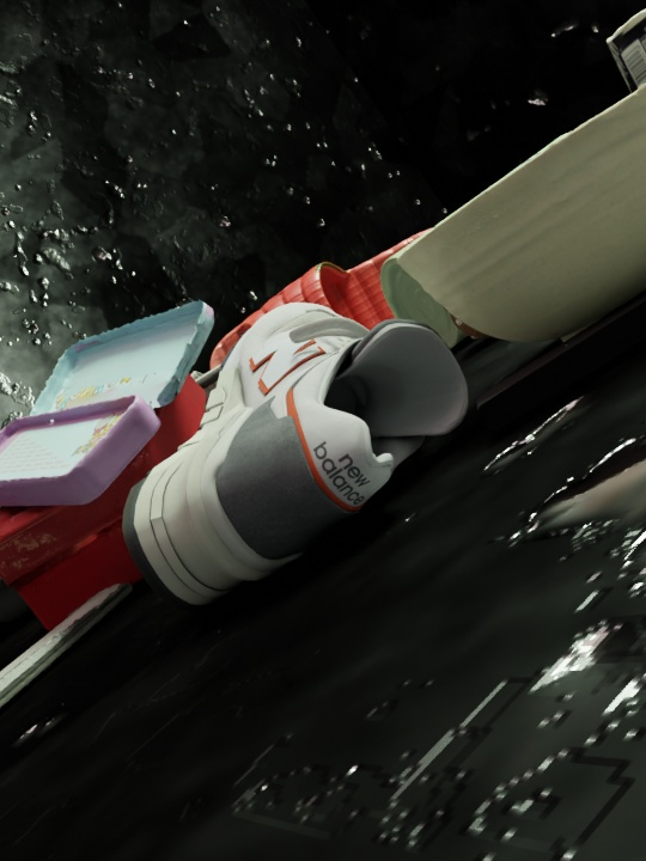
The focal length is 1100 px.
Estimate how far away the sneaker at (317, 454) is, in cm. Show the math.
Edges: (143, 578), (434, 330)
Actual size across the line of sight ~ 17.8 cm
Size in pixels = sqrt((434 - 143)**2 + (578 - 330)**2) = 382 px
Depth = focal length * actual size / size in pixels = 1100 * 17.8 / 382 = 51.3 cm
